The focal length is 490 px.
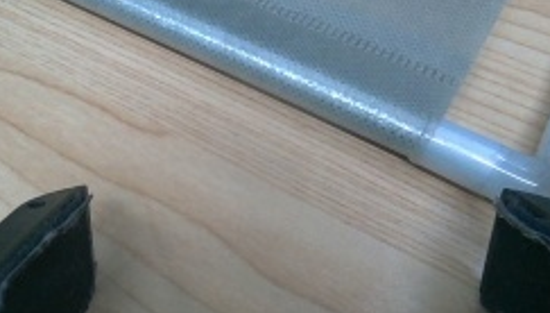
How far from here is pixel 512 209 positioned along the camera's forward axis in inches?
3.33

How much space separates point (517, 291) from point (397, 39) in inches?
3.05

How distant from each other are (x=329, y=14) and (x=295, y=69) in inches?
1.11

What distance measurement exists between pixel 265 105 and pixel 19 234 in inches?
2.86

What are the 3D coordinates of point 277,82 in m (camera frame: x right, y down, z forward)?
(0.000, -0.018, 0.123)

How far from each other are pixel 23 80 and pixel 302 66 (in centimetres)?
7.3

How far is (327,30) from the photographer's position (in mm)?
138

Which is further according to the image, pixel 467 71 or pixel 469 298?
pixel 467 71

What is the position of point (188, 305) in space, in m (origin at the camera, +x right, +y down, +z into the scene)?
(-0.018, 0.031, 0.099)

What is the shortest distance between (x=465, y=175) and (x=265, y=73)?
0.052m

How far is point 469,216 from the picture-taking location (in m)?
0.114

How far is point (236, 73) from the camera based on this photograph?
0.127 metres

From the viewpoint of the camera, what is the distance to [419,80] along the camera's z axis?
12.9 centimetres

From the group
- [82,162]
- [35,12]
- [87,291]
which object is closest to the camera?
[87,291]

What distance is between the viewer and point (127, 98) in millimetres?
126

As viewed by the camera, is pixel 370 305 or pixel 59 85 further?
pixel 59 85

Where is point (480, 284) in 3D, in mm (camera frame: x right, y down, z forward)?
(43, 27, 105)

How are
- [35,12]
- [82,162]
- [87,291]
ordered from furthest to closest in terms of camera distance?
[35,12]
[82,162]
[87,291]

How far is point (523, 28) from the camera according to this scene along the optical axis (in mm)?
144

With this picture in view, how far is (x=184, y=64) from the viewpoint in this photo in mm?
133

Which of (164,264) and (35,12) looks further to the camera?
(35,12)

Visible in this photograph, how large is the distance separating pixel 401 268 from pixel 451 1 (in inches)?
3.24

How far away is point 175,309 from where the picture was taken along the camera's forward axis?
0.098m
